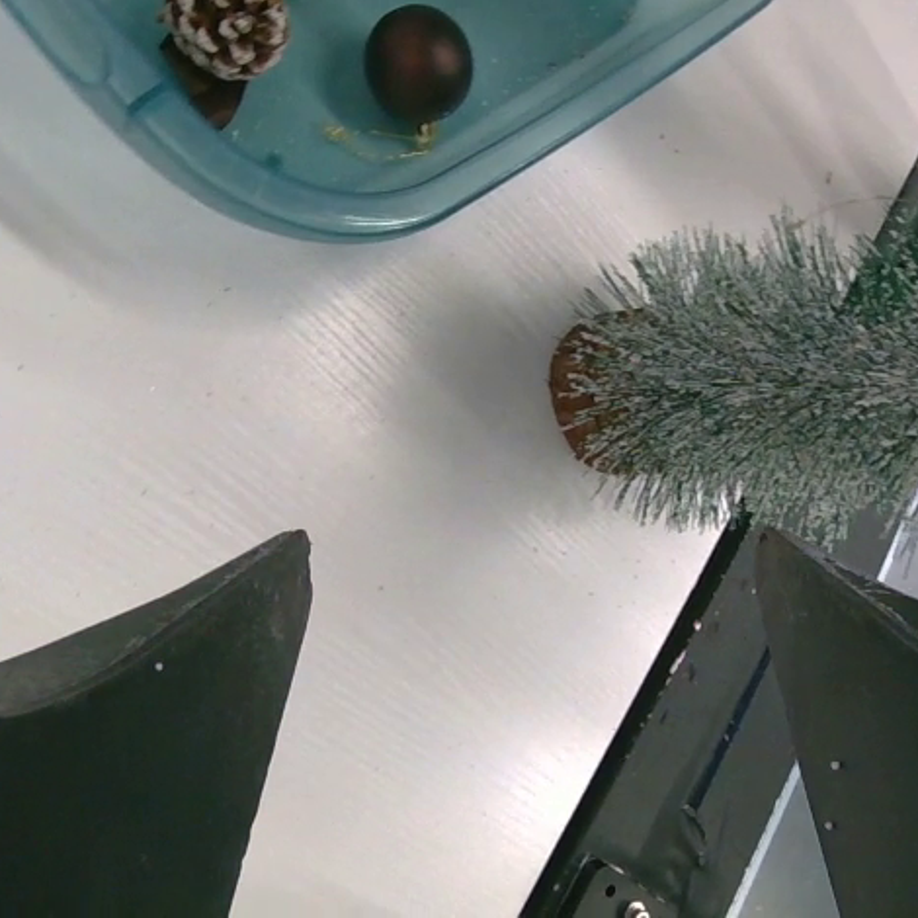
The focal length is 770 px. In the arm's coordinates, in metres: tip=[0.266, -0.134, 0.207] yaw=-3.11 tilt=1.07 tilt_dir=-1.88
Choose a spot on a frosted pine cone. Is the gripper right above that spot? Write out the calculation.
Frosted pine cone: pixel (231, 24)
Spot straight below the gripper: (290, 537)
Gap right in the picture ~ -0.036 m
Gap up in the picture ~ 0.190 m
Picture right, in the arm's axes = (cos(yaw), sin(yaw)) = (cos(-3.11), sin(-3.11)) = (-1.000, -0.032)
Picture up, in the arm's axes = (-sin(yaw), cos(yaw)) = (0.032, -1.000)
Move = gap right * picture right + gap up * picture up = -0.036 * (-1.000, -0.032) + 0.190 * (0.032, -1.000) = (0.042, -0.189) m
Target = tip + move = (0.266, -0.134) + (0.042, -0.189) = (0.308, -0.323) m
Distance to move = sqrt(0.042**2 + (-0.189)**2) = 0.194 m
Lined up (within 0.02 m)? 0.194 >= 0.02, so no
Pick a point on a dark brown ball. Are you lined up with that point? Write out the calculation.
Dark brown ball: pixel (418, 53)
Spot straight below the gripper: (290, 537)
Gap right in the picture ~ 0.037 m
Gap up in the picture ~ 0.201 m
Picture right, in the arm's axes = (cos(yaw), sin(yaw)) = (cos(-3.11), sin(-3.11)) = (-1.000, -0.032)
Picture up, in the arm's axes = (-sin(yaw), cos(yaw)) = (0.032, -1.000)
Move = gap right * picture right + gap up * picture up = 0.037 * (-1.000, -0.032) + 0.201 * (0.032, -1.000) = (-0.031, -0.202) m
Target = tip + move = (0.266, -0.134) + (-0.031, -0.202) = (0.235, -0.336) m
Distance to move = sqrt((-0.031)**2 + (-0.202)**2) = 0.204 m
Lined up (within 0.02 m)? 0.204 >= 0.02, so no
